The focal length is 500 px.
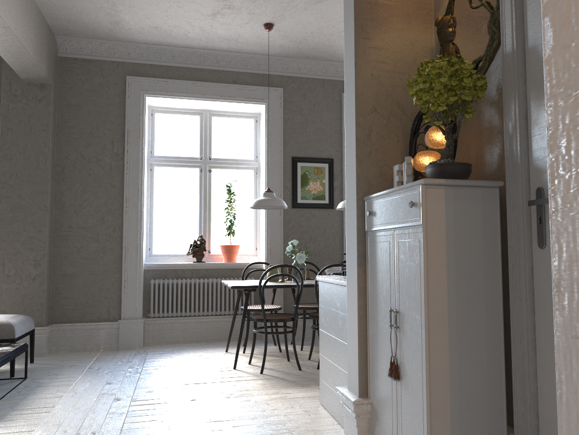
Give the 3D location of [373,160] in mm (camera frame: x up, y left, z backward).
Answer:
(298, -323, -2596)

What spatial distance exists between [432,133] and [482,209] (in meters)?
0.48

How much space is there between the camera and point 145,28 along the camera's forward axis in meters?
5.12

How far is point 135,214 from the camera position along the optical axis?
5.47 metres

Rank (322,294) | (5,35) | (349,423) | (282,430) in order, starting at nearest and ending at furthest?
(349,423) → (282,430) → (322,294) → (5,35)

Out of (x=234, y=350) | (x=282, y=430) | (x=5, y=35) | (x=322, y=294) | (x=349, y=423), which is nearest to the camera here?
(x=349, y=423)

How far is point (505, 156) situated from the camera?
2.03m

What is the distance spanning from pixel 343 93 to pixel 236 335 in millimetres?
3179

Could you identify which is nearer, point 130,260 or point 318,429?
point 318,429

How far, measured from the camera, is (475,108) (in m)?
2.34

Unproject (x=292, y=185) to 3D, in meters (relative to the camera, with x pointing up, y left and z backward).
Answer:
(0.38, 0.22, -5.95)

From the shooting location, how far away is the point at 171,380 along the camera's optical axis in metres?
3.99

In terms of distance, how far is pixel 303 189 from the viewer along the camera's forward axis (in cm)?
599

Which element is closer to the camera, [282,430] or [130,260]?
[282,430]

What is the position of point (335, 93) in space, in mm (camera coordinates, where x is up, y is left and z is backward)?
(1532, -302, -6181)

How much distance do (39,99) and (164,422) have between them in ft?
12.4

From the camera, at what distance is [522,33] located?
198cm

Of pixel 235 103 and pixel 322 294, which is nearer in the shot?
pixel 322 294

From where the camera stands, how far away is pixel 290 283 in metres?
4.70

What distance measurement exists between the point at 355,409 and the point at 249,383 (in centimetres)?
168

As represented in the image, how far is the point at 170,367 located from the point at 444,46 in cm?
350

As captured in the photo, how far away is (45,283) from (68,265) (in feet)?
1.02

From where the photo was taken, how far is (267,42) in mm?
5458
